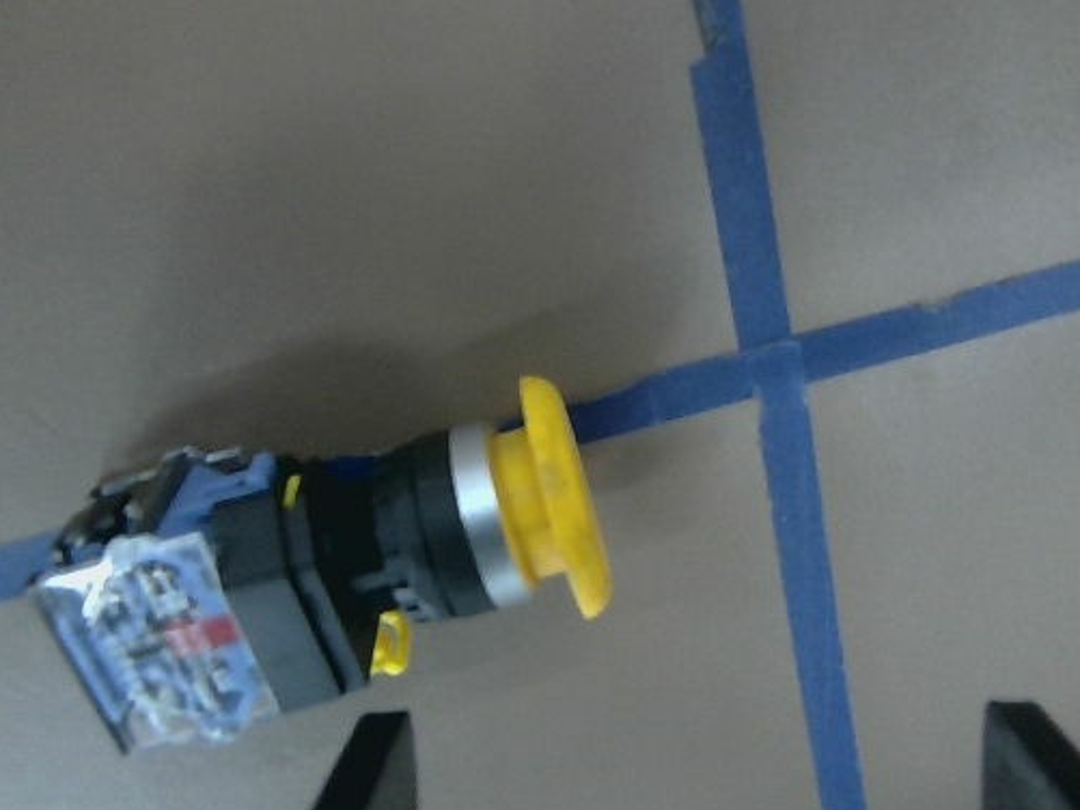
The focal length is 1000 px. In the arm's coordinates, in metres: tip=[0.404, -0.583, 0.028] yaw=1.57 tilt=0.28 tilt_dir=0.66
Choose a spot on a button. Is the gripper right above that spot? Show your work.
Button: at (356, 546)
Going straight down, the gripper lands at: (649, 619)
Error right in the picture ~ -0.049 m
Error up in the picture ~ 0.036 m
Picture right, in the arm's axes = (cos(yaw), sin(yaw)) = (cos(1.57), sin(1.57)) = (0.001, 1.000)
Picture up, in the arm's axes = (-sin(yaw), cos(yaw)) = (-1.000, 0.001)
Move = error right * picture right + error up * picture up = -0.049 * (0.001, 1.000) + 0.036 * (-1.000, 0.001) = (-0.036, -0.049) m
New position = tip + move = (0.404, -0.583) + (-0.036, -0.049) = (0.368, -0.632) m
Length of the move = sqrt((-0.036)**2 + (-0.049)**2) = 0.061 m
Lined up (within 0.02 m)? 0.061 >= 0.02, so no
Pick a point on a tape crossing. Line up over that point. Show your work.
Tape crossing: at (774, 373)
Going straight down, the gripper lands at: (649, 619)
Error right in the picture ~ 0.023 m
Error up in the picture ~ 0.049 m
Picture right, in the arm's axes = (cos(yaw), sin(yaw)) = (cos(1.57), sin(1.57)) = (0.001, 1.000)
Picture up, in the arm's axes = (-sin(yaw), cos(yaw)) = (-1.000, 0.001)
Move = error right * picture right + error up * picture up = 0.023 * (0.001, 1.000) + 0.049 * (-1.000, 0.001) = (-0.049, 0.023) m
New position = tip + move = (0.404, -0.583) + (-0.049, 0.023) = (0.355, -0.560) m
Length of the move = sqrt((-0.049)**2 + 0.023**2) = 0.054 m
Lined up already (within 0.02 m)? 0.054 >= 0.02, so no
